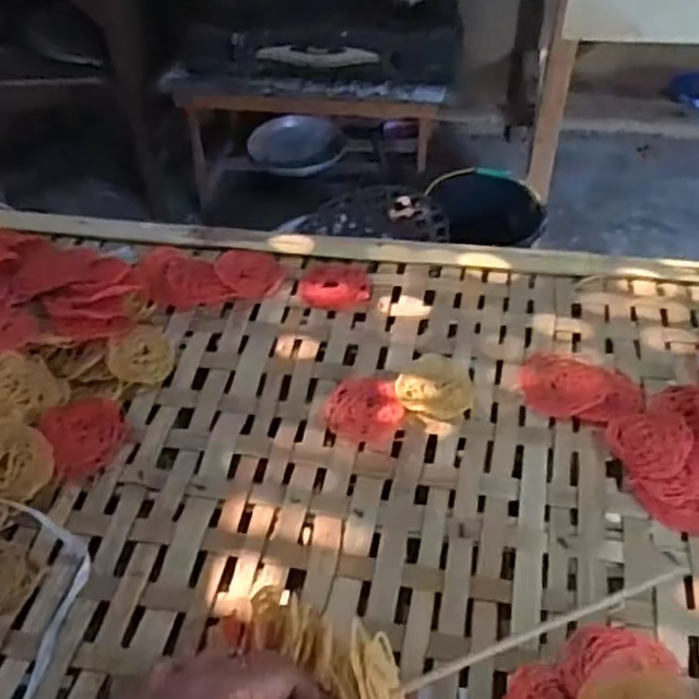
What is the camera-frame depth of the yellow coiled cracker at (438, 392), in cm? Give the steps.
Opposite edges: (394, 388), (472, 388)
Real span across the line of sight ≈ 6.5 cm
Span in pixels = 472 - 394 = 78 px
Focal length ≈ 740 px
Distance = focal length * real span / span in pixels = 740 * 6.5 / 78 = 61.7 cm
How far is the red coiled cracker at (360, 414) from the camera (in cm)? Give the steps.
Opposite edges: (324, 410), (405, 410)
Real span across the line of sight ≈ 6.6 cm
Span in pixels = 405 - 324 = 81 px
Distance = focal length * real span / span in pixels = 740 * 6.6 / 81 = 60.3 cm
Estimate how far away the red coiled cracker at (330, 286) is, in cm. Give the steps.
Opposite edges: (298, 286), (372, 286)
Real span across the line of sight ≈ 7.1 cm
Span in pixels = 372 - 298 = 74 px
Distance = focal length * real span / span in pixels = 740 * 7.1 / 74 = 71.0 cm
